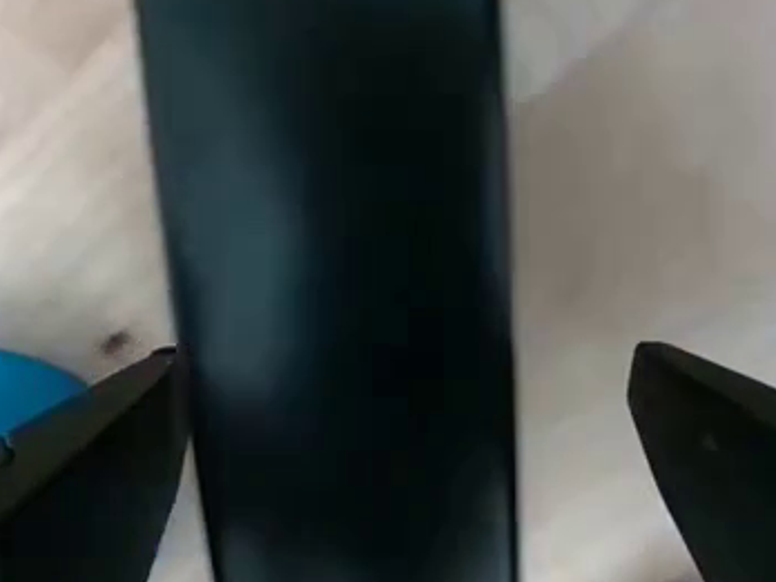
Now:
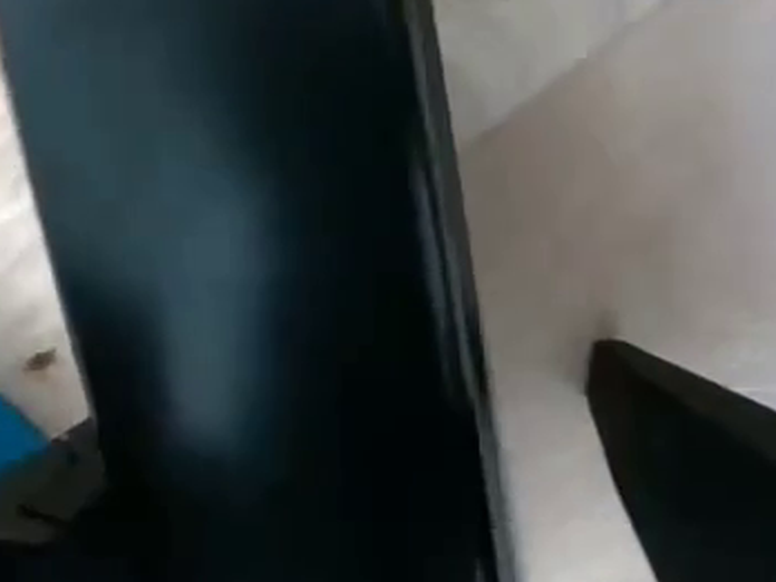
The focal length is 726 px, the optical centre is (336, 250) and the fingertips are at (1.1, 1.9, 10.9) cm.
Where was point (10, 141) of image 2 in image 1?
[103, 129]
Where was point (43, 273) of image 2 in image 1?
[124, 254]
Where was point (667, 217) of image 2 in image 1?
[696, 178]
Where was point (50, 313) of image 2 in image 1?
[129, 294]
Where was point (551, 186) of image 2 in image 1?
[590, 146]
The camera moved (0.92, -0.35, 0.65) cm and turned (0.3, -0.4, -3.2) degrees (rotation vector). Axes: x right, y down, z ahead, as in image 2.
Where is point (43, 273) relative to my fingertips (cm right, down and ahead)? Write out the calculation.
In image 1: (124, 254)
Lens distortion: small
With the camera's turn undone = (124, 254) rotated by (-0.3, 0.4, 3.2) degrees = (129, 246)
Shift in x = 129 − 43 = 86 px
Pixels from centre = 129 − 336 = -207 px
Depth = (focal length × move right − pixels from centre × move ahead) ÷ shift = (726 × 0.92 − (-207) × 0.65) ÷ 86 = (667.92 − (-134.55)) ÷ 86 = 802.47 ÷ 86 = 9.3 cm
Right of the camera = (x − centre x) × depth ÷ focal length = (43 − 336) × 9.3 ÷ 726 = -3.8 cm
Down from the camera = (y − centre y) × depth ÷ focal length = (273 − 250) × 9.3 ÷ 726 = 0.3 cm
Offset = (right, down, depth) − fingertips = (-3.8, 0.3, 9.3) − (1.1, 1.9, 10.9) = (-4.9, -1.6, -1.6) cm
Between the fingers? no
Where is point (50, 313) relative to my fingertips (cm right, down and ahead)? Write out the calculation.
In image 1: (129, 294)
Lens distortion: small
With the camera's turn undone = (129, 294) rotated by (-0.3, 0.4, 3.2) degrees = (132, 286)
Shift in x = 132 − 50 = 82 px
Pixels from centre = 132 − 336 = -204 px
Depth = (focal length × move right − pixels from centre × move ahead) ÷ shift = (726 × 0.92 − (-204) × 0.65) ÷ 82 = (667.92 − (-132.6)) ÷ 82 = 800.52 ÷ 82 = 9.8 cm
Right of the camera = (x − centre x) × depth ÷ focal length = (50 − 336) × 9.8 ÷ 726 = -3.9 cm
Down from the camera = (y − centre y) × depth ÷ focal length = (313 − 250) × 9.8 ÷ 726 = 0.9 cm
Offset = (right, down, depth) − fingertips = (-3.9, 0.9, 9.8) − (1.1, 1.9, 10.9) = (-5.0, -1.0, -1.1) cm
Between the fingers? maybe
